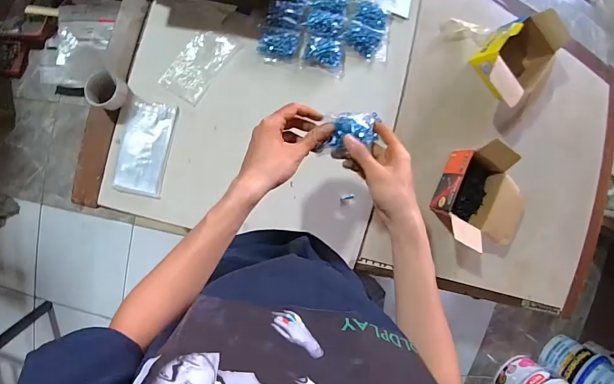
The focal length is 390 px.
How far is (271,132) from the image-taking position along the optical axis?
1.526 feet

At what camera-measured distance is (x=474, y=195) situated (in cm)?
68.4

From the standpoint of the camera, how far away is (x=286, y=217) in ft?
2.227

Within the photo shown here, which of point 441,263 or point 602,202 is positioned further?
point 602,202

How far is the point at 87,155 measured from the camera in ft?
1.972

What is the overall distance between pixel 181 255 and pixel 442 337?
313 millimetres

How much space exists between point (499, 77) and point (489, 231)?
0.275m

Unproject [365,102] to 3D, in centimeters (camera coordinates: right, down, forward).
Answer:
(10.7, -15.9, 68.4)

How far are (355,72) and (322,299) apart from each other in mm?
441

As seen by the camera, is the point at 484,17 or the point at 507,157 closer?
the point at 507,157

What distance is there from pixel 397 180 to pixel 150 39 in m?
0.470

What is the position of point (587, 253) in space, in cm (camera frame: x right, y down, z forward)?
(74.1, 13.2, 82.1)

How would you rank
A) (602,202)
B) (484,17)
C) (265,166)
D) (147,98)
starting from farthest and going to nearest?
(602,202)
(484,17)
(147,98)
(265,166)

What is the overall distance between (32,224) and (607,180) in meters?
1.960

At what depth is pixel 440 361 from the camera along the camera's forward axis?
1.333ft

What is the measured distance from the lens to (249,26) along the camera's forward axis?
62.8cm

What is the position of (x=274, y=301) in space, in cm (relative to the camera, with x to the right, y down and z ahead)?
(-3.0, 10.4, 36.3)

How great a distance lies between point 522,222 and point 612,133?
433 mm

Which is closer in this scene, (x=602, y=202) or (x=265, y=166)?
(x=265, y=166)

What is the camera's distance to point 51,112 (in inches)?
48.95

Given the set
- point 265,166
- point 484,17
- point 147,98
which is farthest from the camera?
point 484,17

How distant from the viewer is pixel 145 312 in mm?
358

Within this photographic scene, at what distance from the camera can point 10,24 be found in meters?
1.114
